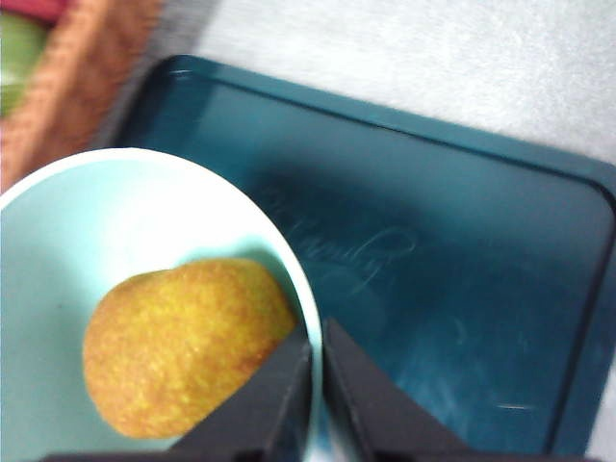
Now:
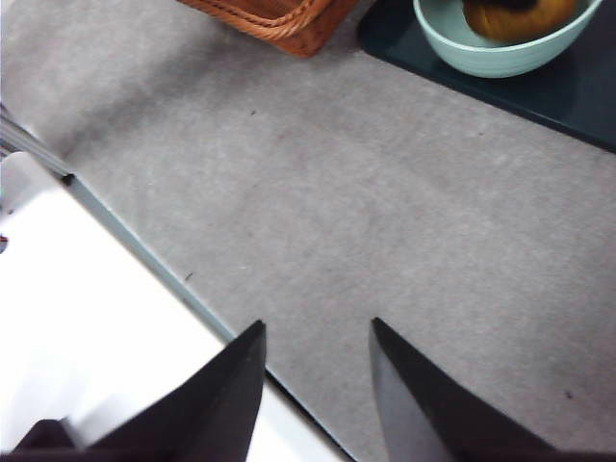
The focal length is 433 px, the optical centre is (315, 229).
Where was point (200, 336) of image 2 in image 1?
out of view
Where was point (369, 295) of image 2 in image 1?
out of view
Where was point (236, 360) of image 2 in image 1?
on the gripper
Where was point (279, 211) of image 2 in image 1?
out of view
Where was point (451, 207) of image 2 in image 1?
out of view
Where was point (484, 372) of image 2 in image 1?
out of view
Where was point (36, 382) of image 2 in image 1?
out of view
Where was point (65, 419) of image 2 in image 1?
out of view
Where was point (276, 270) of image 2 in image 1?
out of view
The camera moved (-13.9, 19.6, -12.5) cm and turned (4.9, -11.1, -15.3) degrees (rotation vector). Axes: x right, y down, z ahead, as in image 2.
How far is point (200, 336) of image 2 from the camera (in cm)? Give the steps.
Match in image 1: out of view, so can't triangulate
Depth ≈ 32.9 cm
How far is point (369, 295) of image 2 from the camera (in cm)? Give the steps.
Match in image 1: out of view, so can't triangulate
Depth ≈ 29.9 cm
